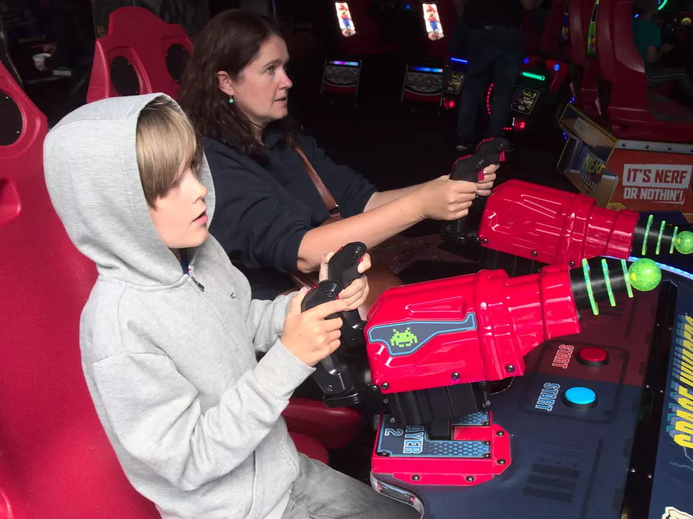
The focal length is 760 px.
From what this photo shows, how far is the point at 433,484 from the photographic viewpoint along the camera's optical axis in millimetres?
1110

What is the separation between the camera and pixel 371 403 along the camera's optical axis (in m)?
1.21

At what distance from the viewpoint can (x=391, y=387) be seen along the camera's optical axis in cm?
113

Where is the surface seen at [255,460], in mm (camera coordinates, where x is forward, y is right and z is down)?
(1213, -144, 321)

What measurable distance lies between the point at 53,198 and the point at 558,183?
3992mm

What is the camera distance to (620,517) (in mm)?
992

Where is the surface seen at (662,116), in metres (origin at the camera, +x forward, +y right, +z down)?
(3.99, 1.68, -0.76)

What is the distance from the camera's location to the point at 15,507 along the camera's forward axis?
1.27 meters

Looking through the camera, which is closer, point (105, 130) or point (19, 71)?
point (105, 130)

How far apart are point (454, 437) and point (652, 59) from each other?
5107 millimetres

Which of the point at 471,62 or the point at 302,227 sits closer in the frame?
the point at 302,227

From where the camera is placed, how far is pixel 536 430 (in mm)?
1189

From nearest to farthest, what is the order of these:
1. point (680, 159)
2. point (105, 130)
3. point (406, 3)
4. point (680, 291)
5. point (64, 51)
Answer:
point (105, 130), point (680, 291), point (680, 159), point (64, 51), point (406, 3)

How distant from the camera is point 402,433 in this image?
3.95 feet

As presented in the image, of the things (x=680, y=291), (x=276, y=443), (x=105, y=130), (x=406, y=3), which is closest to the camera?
(x=105, y=130)

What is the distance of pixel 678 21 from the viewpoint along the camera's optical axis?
5.98 m

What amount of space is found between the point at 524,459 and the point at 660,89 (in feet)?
17.6

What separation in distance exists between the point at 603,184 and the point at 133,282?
3.27m

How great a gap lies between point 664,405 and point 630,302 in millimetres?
414

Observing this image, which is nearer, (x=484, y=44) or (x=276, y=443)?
(x=276, y=443)

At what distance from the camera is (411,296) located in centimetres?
113

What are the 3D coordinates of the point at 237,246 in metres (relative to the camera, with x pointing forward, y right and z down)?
(1.66, -0.23, -0.03)

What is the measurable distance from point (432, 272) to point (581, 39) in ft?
5.49
